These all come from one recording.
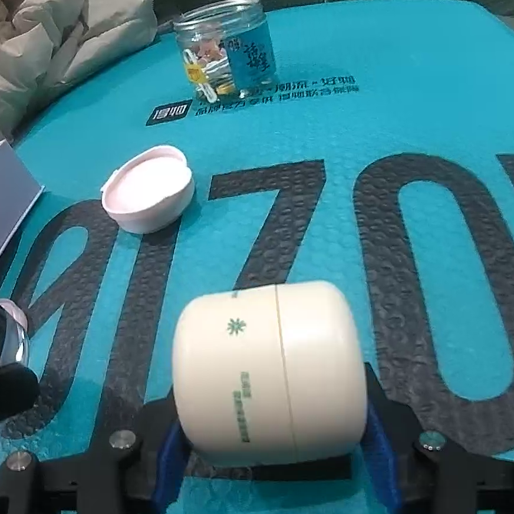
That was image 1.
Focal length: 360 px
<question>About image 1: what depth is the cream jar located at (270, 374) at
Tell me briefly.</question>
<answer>Depth: 86 millimetres.</answer>
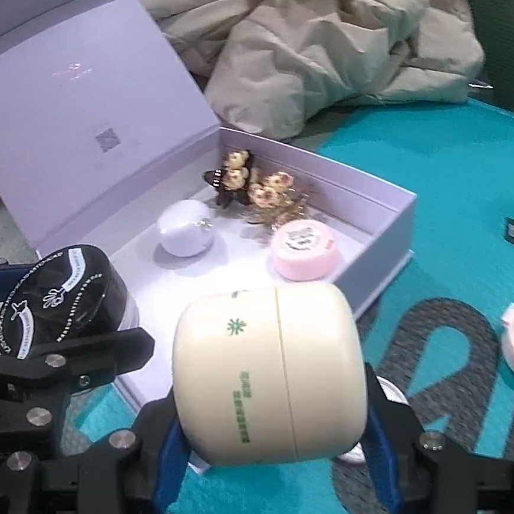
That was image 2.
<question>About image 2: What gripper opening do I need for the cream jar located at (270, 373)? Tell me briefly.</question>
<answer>About 47 millimetres, judging by the image.</answer>
